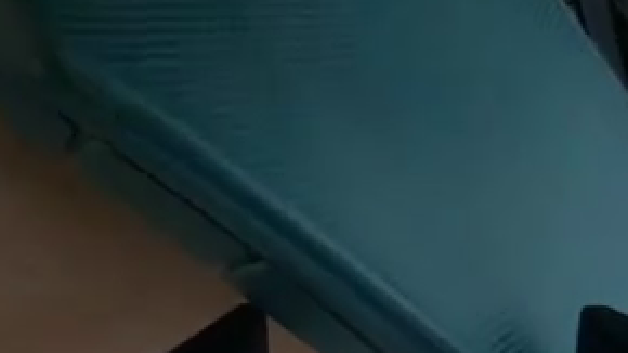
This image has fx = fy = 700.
(1) Compute the depth of point (92, 144) in camera coordinates.
Solution: Maybe 9.4 cm.
(2) Compute the depth of point (31, 79) in camera coordinates.
Solution: Maybe 8.9 cm.
(3) Compute the depth of point (473, 40) in camera coordinates.
Solution: Maybe 12.6 cm.
(4) Compute the depth of point (31, 74) in camera coordinates.
Solution: Maybe 8.9 cm.
(5) Compute the depth of point (603, 135) in camera coordinates.
Solution: Maybe 14.1 cm.
